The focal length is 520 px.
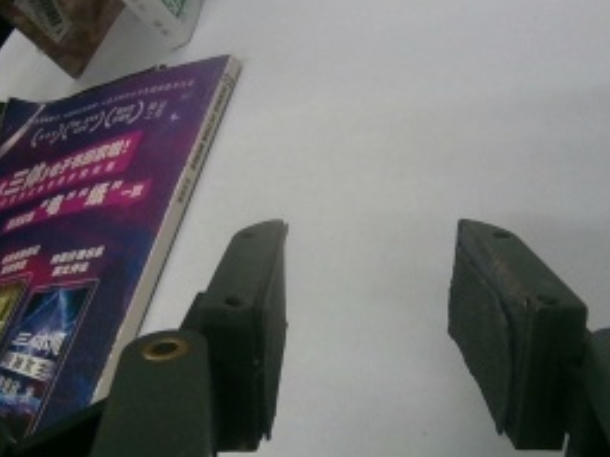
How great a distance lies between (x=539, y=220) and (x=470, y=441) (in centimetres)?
6.0

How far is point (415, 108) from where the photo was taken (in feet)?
0.595

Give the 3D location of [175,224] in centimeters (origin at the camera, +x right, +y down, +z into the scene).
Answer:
(-5.5, -0.2, 22.1)

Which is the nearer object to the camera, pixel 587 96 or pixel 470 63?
pixel 587 96

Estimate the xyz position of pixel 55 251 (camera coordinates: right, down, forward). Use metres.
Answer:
(-0.116, 0.011, 0.246)

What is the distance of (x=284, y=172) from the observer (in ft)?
0.666

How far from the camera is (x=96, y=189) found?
9.96 inches

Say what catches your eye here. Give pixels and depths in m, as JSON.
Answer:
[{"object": "purple magazine", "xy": [44, 263], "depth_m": 0.245}]

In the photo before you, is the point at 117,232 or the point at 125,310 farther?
the point at 117,232

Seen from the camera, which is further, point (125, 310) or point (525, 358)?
point (125, 310)

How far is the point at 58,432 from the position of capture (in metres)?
0.063

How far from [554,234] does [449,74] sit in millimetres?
74

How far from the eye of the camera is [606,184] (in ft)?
0.432

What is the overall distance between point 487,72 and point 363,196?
0.059 m

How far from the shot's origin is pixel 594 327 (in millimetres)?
118

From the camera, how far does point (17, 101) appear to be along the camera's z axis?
0.354m

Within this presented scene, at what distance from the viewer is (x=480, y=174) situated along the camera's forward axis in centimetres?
15.4

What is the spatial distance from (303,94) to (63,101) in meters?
0.188
